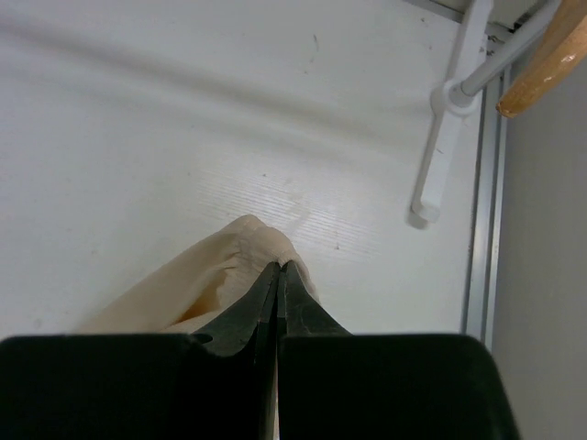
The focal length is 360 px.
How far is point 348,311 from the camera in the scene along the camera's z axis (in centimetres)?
42.6

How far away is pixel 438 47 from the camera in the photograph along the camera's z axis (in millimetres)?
536

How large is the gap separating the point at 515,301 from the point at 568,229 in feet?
0.367

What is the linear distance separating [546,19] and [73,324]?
0.549m

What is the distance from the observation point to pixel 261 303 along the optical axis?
9.7 cm

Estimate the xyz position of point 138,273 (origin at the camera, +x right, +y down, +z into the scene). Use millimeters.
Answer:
(-164, 53, 378)

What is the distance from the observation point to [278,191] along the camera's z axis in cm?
43.3

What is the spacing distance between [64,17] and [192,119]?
18.5 centimetres

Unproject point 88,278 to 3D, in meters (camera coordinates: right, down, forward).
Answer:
(-0.210, 0.056, 0.365)

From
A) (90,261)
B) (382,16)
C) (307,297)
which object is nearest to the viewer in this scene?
(307,297)

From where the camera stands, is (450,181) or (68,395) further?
(450,181)

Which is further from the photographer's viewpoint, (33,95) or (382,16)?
(382,16)

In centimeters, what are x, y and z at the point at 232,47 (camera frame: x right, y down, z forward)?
(-7.9, -22.2, 45.5)

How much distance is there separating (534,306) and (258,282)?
0.474 meters

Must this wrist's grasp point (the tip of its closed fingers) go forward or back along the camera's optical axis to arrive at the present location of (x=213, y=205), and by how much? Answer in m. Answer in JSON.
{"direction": "forward", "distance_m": 0.261}

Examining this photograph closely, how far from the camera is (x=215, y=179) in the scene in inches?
16.40

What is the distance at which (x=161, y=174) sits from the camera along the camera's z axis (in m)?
0.403

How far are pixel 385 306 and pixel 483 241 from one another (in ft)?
0.592

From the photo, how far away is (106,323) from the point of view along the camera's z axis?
35.2cm

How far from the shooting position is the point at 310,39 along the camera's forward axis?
48.5cm

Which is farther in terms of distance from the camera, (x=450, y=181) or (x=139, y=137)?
(x=450, y=181)

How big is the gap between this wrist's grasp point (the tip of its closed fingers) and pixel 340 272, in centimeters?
29.2

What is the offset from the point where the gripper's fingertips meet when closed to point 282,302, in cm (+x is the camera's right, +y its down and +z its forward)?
(0.2, 0.2, -5.1)

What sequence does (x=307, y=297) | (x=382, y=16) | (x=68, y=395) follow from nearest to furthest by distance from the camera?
(x=68, y=395), (x=307, y=297), (x=382, y=16)

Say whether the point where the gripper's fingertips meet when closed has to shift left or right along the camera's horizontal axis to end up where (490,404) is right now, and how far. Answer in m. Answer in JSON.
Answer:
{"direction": "right", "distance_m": 0.021}

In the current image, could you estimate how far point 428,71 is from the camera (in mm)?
523

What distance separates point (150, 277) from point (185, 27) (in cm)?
30.8
